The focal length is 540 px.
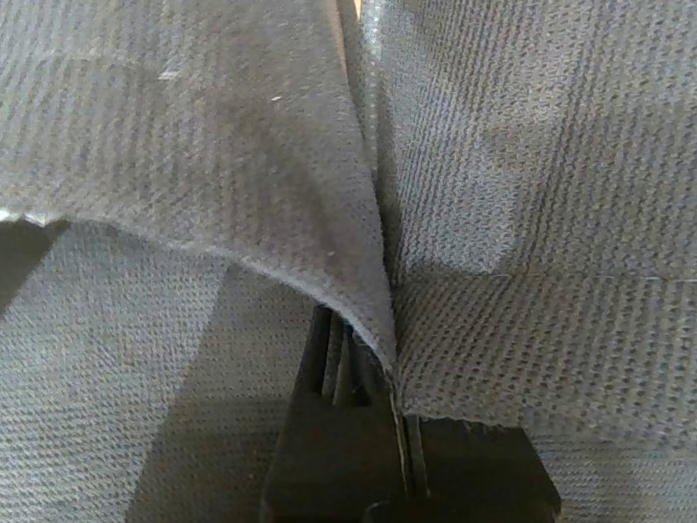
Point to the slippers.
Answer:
(128, 124)

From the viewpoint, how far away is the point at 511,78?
112mm

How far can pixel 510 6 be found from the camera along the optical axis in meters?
0.114

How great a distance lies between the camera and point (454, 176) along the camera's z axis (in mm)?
111

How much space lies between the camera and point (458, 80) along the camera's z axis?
11.6 cm

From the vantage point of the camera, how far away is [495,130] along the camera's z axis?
111 millimetres

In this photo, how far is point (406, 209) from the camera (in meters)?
0.115

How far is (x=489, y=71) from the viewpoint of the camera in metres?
0.113
